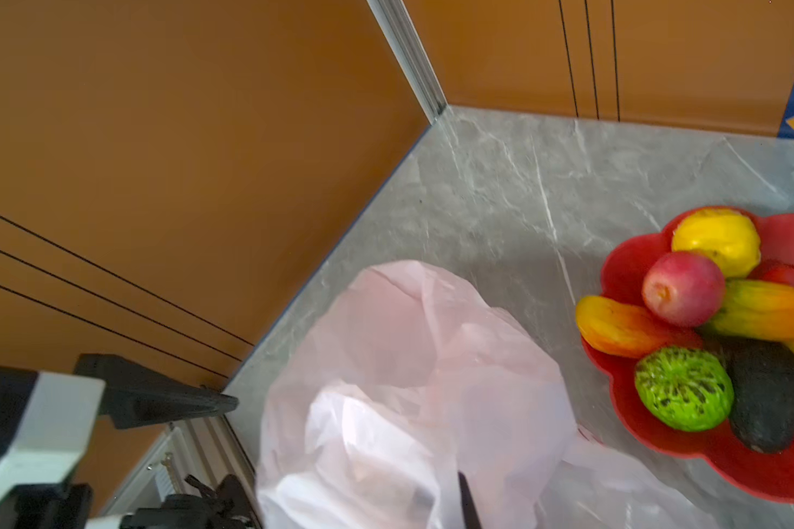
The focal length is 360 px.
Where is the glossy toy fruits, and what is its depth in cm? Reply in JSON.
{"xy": [756, 322], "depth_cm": 30.1}
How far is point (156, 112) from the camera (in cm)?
51.5
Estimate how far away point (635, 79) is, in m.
0.522
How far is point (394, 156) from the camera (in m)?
0.814
